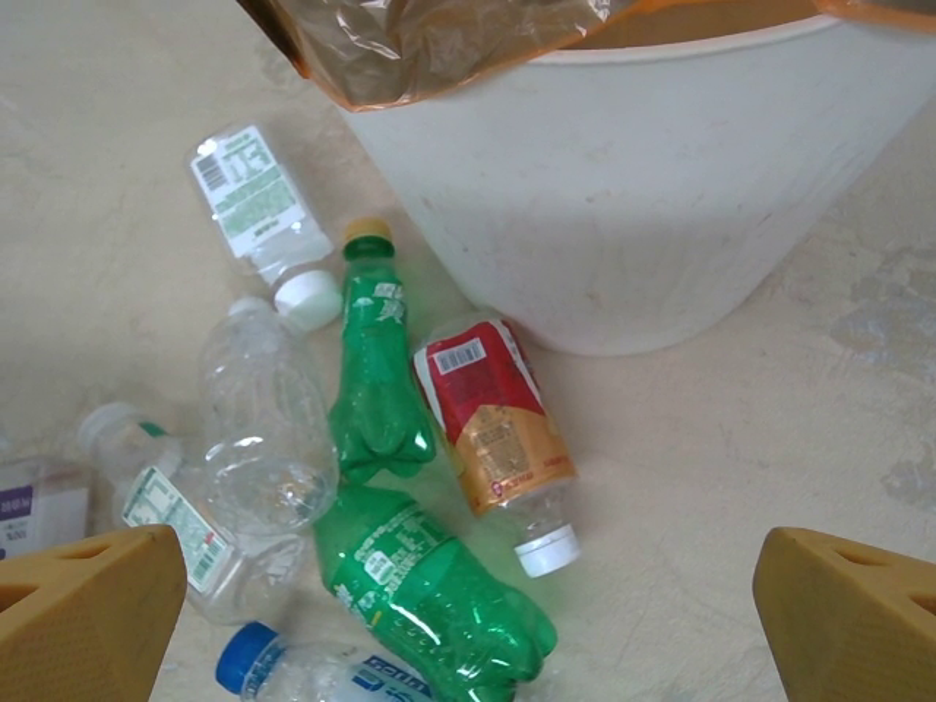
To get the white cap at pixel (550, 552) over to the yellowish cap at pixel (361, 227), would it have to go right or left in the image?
Left.
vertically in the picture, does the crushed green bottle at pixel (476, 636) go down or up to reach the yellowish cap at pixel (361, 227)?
Up.
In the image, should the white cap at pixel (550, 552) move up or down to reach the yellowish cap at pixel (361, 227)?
Up.
